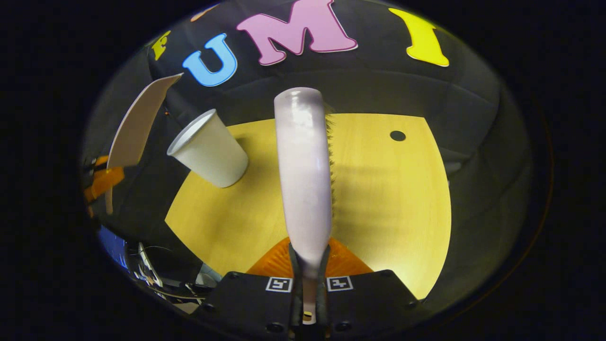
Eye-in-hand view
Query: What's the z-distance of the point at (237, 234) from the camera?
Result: 34.9 cm
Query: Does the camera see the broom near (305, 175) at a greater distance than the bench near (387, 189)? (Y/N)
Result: N
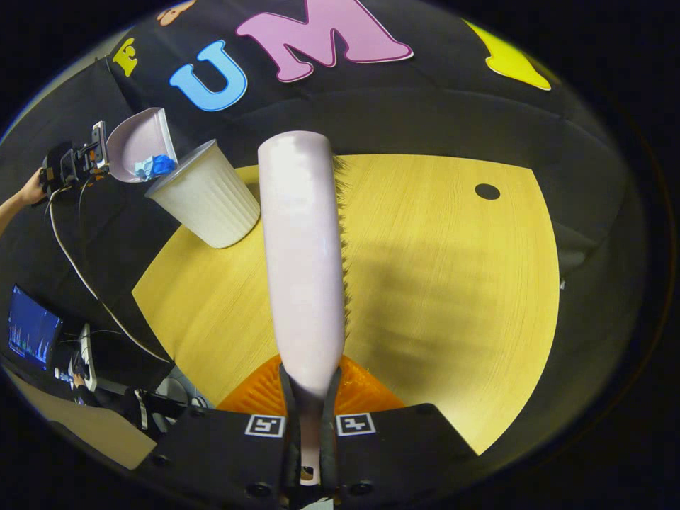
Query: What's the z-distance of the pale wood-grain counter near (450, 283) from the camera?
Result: 29.1 cm
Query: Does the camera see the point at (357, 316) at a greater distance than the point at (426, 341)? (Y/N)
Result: Y
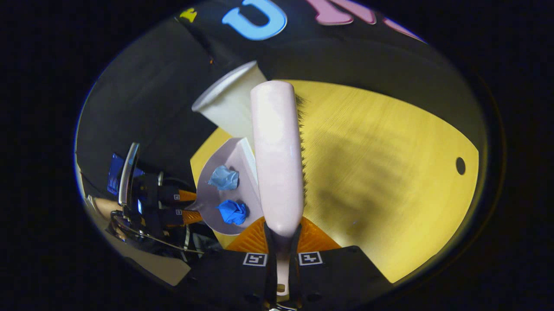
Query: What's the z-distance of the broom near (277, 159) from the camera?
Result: 9.7 cm
